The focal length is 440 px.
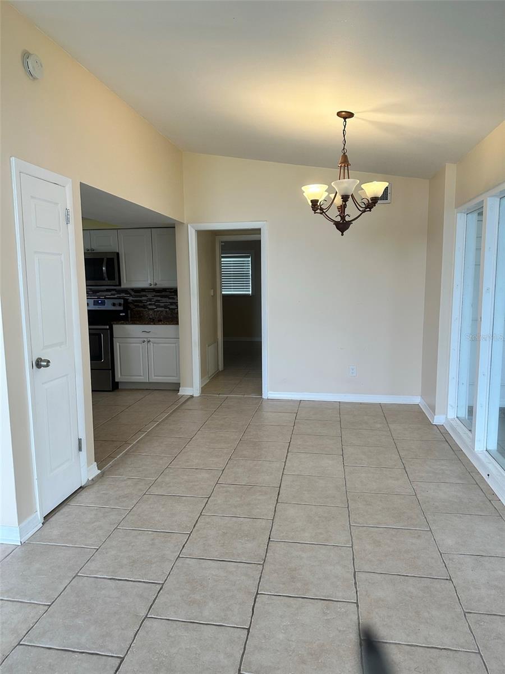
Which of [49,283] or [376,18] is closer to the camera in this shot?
[376,18]

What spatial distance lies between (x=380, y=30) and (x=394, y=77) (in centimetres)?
47

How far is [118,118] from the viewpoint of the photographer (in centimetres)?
326

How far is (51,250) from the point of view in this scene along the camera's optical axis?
2.53m

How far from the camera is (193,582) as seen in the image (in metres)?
2.00

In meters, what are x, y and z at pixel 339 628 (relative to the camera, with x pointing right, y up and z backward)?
(0.34, -1.13, -1.72)

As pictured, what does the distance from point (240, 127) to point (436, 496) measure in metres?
3.06

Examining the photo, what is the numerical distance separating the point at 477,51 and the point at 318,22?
722 mm

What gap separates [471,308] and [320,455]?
5.88 feet

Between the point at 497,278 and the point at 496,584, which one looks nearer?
the point at 496,584

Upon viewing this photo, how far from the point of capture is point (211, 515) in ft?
8.42

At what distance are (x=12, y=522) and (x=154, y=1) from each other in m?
2.58

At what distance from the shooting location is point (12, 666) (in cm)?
158

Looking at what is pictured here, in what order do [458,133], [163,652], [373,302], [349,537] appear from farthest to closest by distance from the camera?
[373,302], [458,133], [349,537], [163,652]

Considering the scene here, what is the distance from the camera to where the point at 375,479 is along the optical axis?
3.00 meters

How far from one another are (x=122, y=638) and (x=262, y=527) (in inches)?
36.9

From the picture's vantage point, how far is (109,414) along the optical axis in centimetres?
458

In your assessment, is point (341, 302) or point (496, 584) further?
point (341, 302)

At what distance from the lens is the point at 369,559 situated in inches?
84.7

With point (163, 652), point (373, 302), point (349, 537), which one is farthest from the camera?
point (373, 302)

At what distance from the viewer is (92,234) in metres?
5.45

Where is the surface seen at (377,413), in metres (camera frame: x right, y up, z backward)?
(1.25, -0.77, -4.45)

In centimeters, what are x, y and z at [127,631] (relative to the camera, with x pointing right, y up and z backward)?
(-48, -114, -172)
